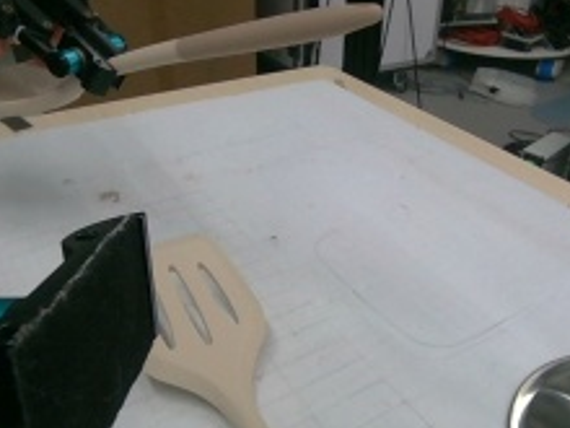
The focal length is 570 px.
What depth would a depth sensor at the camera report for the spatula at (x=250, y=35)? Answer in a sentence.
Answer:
From the lens, the spatula at (x=250, y=35) is about 30.4 centimetres away.
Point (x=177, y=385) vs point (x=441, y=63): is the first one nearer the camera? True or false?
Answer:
True
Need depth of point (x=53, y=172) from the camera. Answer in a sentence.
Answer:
Point (x=53, y=172) sits 53.8 centimetres from the camera.
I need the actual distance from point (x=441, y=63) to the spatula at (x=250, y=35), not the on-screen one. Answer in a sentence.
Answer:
The estimated distance from the spatula at (x=250, y=35) to point (x=441, y=63) is 276.2 centimetres.
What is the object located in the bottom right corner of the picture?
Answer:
It is a shiny, silver-coloured metal object with a rounded rim, only partly in view.
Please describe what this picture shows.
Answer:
The picture shows a white work surface with a beige slotted spatula and part of a shiny metal object on it, while robotic equipment is visible on the left and a second beige utensil is at the top.
